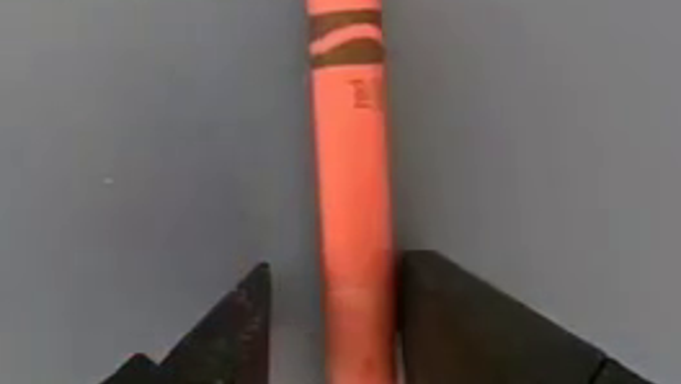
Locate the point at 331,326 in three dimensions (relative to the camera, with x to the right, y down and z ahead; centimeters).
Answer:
(-0.1, 1.5, 9.7)

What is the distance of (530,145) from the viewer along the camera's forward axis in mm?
102

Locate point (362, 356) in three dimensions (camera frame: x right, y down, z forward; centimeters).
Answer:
(0.2, 1.9, 9.7)

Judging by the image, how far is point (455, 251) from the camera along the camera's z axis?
102mm

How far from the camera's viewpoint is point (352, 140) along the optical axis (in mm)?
91

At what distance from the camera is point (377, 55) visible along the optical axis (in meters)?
0.091

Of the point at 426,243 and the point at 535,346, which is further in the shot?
the point at 426,243

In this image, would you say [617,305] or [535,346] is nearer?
[535,346]

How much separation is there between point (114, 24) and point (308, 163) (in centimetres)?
2.7

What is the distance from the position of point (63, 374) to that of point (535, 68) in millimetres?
66

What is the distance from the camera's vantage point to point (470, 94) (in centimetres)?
9.9

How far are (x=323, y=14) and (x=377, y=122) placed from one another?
0.043 feet

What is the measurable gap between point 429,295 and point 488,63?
2.8cm

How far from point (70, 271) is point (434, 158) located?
0.045 meters

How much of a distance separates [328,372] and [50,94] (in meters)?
0.046

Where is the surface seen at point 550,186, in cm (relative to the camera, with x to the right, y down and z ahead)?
(2.5, -0.1, 10.3)

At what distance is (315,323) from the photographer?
0.101 meters

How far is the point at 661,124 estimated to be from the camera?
0.104 meters

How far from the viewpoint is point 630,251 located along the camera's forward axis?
0.346 ft

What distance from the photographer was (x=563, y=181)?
0.103 m
